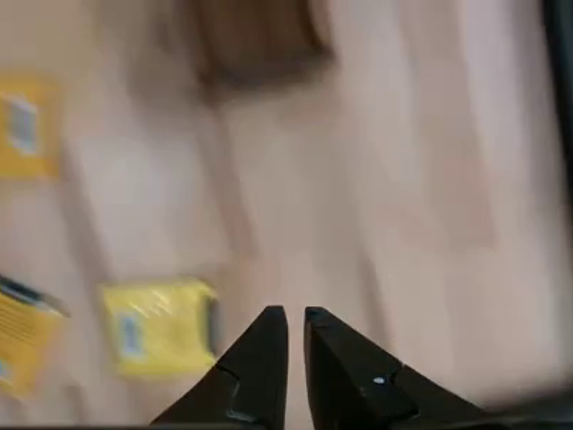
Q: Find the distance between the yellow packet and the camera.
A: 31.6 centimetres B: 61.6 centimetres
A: A
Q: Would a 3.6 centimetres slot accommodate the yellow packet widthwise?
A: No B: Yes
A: A
